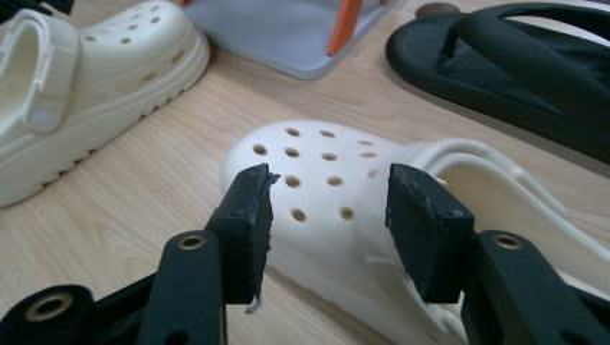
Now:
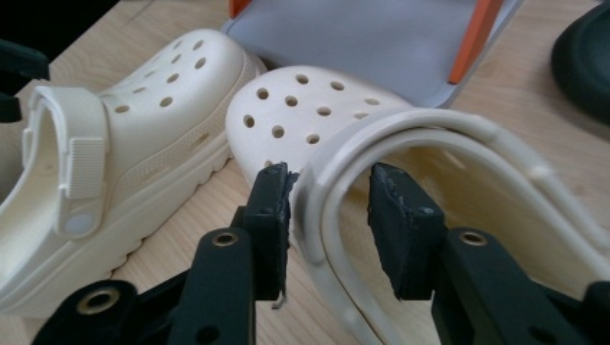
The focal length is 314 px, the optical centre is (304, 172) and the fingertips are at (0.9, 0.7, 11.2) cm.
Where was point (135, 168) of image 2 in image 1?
[95, 85]
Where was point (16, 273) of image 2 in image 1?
out of view
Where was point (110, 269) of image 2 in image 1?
[58, 171]
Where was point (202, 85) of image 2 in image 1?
[155, 34]
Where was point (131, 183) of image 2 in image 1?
[89, 97]
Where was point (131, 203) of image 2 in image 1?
[86, 115]
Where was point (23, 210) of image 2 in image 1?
out of view
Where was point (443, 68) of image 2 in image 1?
[326, 47]
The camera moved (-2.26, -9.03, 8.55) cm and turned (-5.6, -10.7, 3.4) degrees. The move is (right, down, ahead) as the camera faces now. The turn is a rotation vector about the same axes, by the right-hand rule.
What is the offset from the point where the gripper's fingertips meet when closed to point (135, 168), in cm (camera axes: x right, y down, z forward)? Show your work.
Same point in image 1: (95, 85)
Lens distortion: small
Without the rotation = (95, 85) rotated by (5.6, 10.7, -3.4) degrees = (161, 72)
Shift in y = 72 - 168 = -96 px
Pixels from centre = 72 - 172 = -100 px
Depth = (focal length * move down - pixels from centre * move ahead) / shift = (314 * (-9.03) - (-100) * 8.55) / (-96) = (-2835.42 - (-855)) / (-96) = -1980.42 / (-96) = 20.6 cm
Right of the camera = (x - centre x) * depth / focal length = (135 - 304) * 20.6 / 314 = -11.1 cm
Down from the camera = (y - centre y) * depth / focal length = (168 - 172) * 20.6 / 314 = -0.3 cm
From the fingertips = (right, down, depth) - fingertips = (-11.1, -0.3, 20.6) - (0.9, 0.7, 11.2) = (-12.0, -1.0, 9.4) cm
If I closed now, would that point be between the fingertips? no
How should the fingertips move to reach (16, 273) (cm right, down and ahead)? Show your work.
Same point in image 1: out of view, so can't triangulate
Estimated depth ~ 19.0 cm
Right of the camera ~ -17.6 cm
Down from the camera ~ 6.2 cm
From the fingertips = (right, down, depth) - fingertips = (-17.6, 6.2, 19.0) - (0.9, 0.7, 11.2) = (-18.5, 5.5, 7.8) cm
If I closed now, would that point be between the fingertips? no
